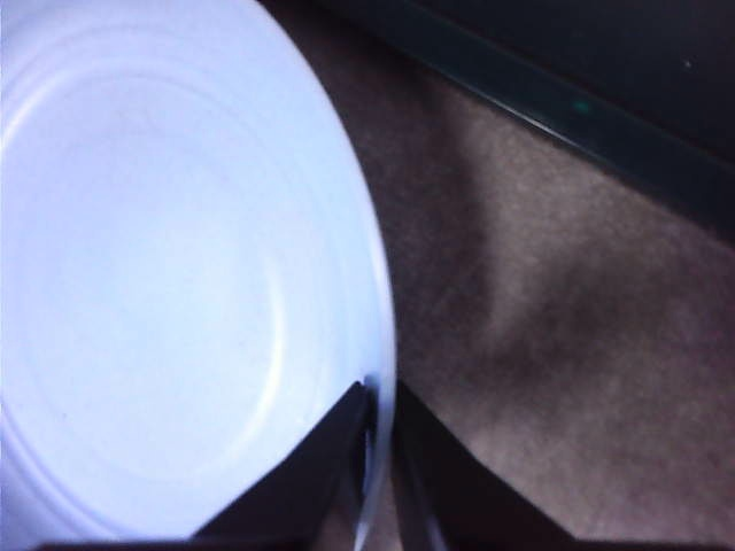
Input: Does the camera see the spot at pixel (486,216) from a shorter distance than the plate seen at (151,288)?
Output: Yep.
Input: When you look at this picture and think about how far things are from the camera, which would you say is nearer, the spot at pixel (349,124) or the spot at pixel (182,331)? Reply in plain English.
Output: Comparing the spot at pixel (349,124) with the spot at pixel (182,331), the nearer to the camera is the spot at pixel (349,124).
Input: In this picture, how far from the camera is the spot at pixel (515,363)? Measure in cm. Reply in plain English.
Output: The camera sees the spot at pixel (515,363) at a depth of 12.1 cm.
Input: I want to know how far the spot at pixel (349,124) is from the plate seen at (151,288). Measure in cm. Reply in plain English.
Output: The distance of the spot at pixel (349,124) from the plate seen at (151,288) is about 8.3 cm.
Input: Can you measure the spot at pixel (528,131) to the spot at pixel (182,331)? Measure in cm. Reply in plain English.
Output: The spot at pixel (528,131) and the spot at pixel (182,331) are 11.4 cm apart.
Input: Estimate the real-world distance between the spot at pixel (486,216) and the spot at pixel (569,412). Measure in cm. Reply in plain English.
Output: A string stretched from the spot at pixel (486,216) to the spot at pixel (569,412) would measure 4.8 cm.
Input: Compute the norm of the vector from the spot at pixel (515,363) to the spot at pixel (520,169). Measure in cm. Reply in plain English.
Output: The actual distance between the spot at pixel (515,363) and the spot at pixel (520,169) is close to 4.5 cm.
Input: Is the spot at pixel (528,131) more than 18 cm from where the picture was taken?
Output: Nope.
